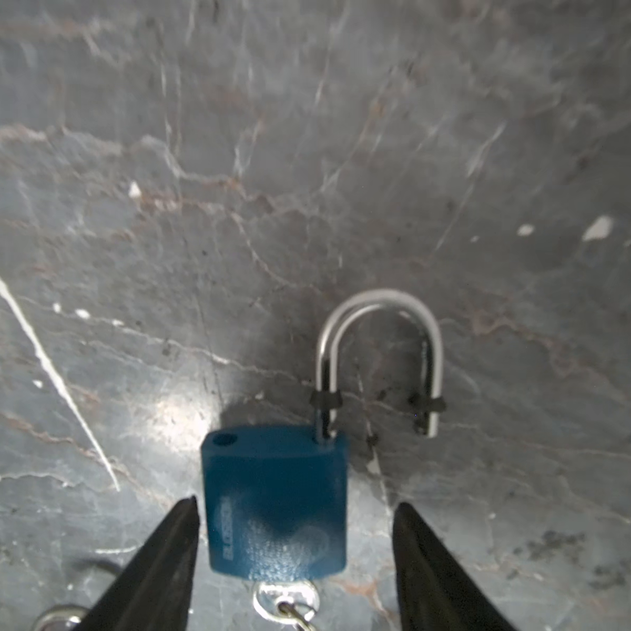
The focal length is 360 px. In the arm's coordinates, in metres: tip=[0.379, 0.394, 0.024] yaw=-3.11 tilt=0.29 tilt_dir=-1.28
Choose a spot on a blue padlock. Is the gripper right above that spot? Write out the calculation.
Blue padlock: pixel (276, 469)
Where the gripper would land: (290, 517)
Gap right in the picture ≈ -0.002 m
Gap up in the picture ≈ 0.016 m
Picture right, in the arm's axes = (cos(yaw), sin(yaw)) = (cos(-3.11), sin(-3.11)) = (-1.000, -0.032)
Picture up, in the arm's axes = (-sin(yaw), cos(yaw)) = (0.032, -1.000)
Move = gap right × picture right + gap up × picture up = -0.002 × (-1.000, -0.032) + 0.016 × (0.032, -1.000) = (0.003, -0.016) m
Target = tip + move = (0.379, 0.394) + (0.003, -0.016) = (0.382, 0.378) m
Length of the move = √(0.003² + (-0.016)²) = 0.016 m
Lined up (within 0.02 m)? 0.016 < 0.02, so yes
